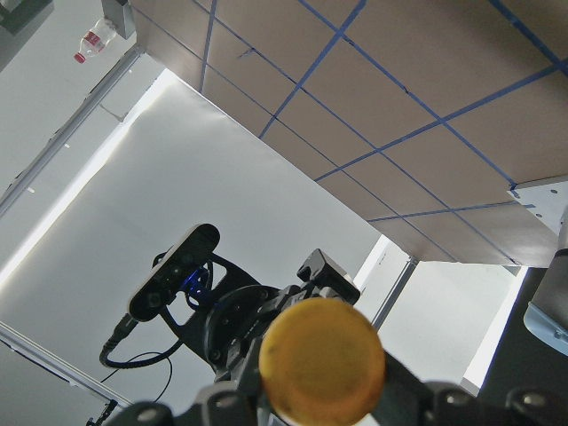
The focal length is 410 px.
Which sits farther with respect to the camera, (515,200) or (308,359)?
(515,200)

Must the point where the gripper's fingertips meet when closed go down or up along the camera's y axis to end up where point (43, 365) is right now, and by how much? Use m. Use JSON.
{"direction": "down", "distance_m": 0.379}

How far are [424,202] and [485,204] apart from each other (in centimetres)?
18.4

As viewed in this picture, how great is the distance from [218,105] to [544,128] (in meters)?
0.975

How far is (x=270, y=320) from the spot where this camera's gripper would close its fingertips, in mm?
110

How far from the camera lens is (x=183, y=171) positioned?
2.380 metres

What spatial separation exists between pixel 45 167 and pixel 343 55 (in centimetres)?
103.5

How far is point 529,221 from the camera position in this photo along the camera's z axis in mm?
859

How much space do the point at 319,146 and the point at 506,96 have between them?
23.77 inches

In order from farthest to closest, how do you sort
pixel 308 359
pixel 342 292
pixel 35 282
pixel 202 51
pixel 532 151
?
pixel 35 282 > pixel 202 51 > pixel 532 151 > pixel 342 292 > pixel 308 359

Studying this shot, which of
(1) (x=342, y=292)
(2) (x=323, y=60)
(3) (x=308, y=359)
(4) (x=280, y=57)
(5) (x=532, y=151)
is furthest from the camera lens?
(4) (x=280, y=57)

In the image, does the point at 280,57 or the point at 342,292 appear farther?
the point at 280,57

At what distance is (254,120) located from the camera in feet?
4.186

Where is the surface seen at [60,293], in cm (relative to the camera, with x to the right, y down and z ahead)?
(-121.6, 43.4, 222.7)

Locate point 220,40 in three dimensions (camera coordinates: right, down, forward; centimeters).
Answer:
(-15.3, -40.5, 96.8)

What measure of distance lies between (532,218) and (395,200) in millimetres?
385

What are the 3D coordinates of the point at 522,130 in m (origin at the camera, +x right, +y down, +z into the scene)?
(0.371, -0.129, 0.646)

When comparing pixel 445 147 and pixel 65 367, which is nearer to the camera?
pixel 445 147

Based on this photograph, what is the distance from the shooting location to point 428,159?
0.883m

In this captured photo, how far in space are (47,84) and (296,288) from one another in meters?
2.637

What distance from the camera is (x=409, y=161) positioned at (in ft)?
3.073

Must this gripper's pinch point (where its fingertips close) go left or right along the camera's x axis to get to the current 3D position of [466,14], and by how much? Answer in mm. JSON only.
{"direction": "right", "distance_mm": 220}

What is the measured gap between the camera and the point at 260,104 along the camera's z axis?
3.754ft

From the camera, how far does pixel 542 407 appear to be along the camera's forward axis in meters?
0.102

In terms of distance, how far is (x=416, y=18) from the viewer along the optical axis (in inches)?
22.86

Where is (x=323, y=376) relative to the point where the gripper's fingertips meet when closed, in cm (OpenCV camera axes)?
(-0.1, -1.0, -4.0)

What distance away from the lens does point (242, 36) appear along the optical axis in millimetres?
897
